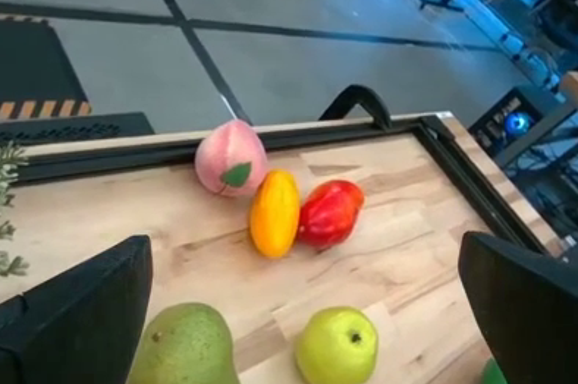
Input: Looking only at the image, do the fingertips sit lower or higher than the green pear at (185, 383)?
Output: Higher.
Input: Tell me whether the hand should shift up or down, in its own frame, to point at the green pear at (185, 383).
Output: Down.
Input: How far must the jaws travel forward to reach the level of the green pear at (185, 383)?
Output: Around 16.1 centimeters.
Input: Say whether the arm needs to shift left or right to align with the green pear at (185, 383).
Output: Left.
